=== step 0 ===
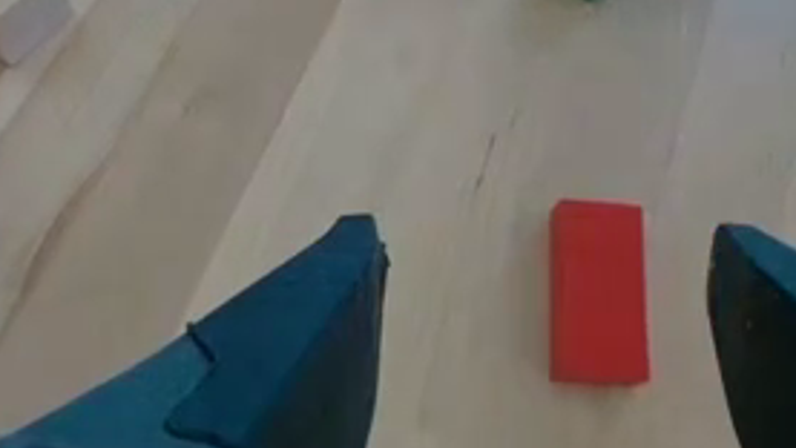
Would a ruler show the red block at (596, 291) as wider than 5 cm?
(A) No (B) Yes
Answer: (A) No
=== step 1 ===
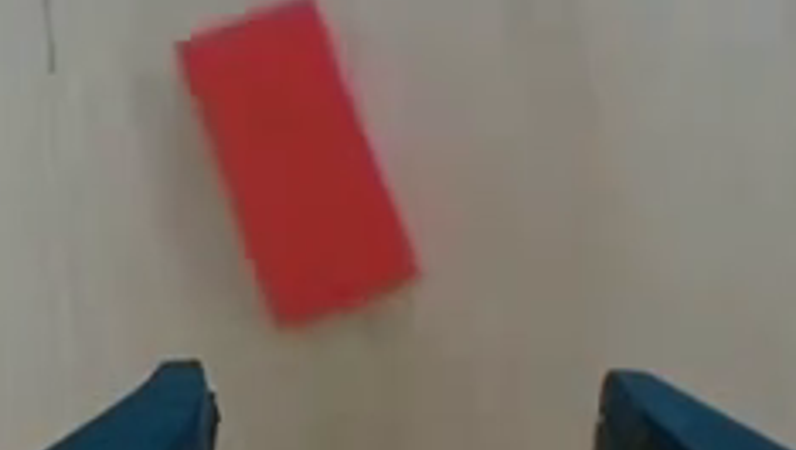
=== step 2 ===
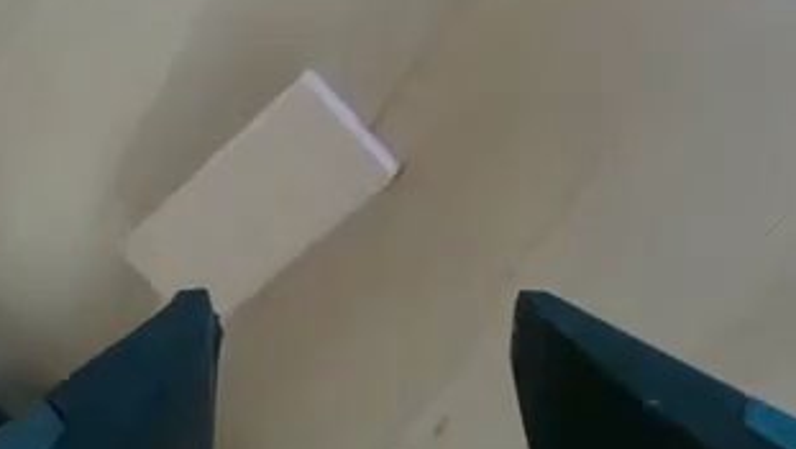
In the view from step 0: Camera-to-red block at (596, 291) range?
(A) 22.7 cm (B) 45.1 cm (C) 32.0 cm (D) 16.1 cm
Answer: (C) 32.0 cm
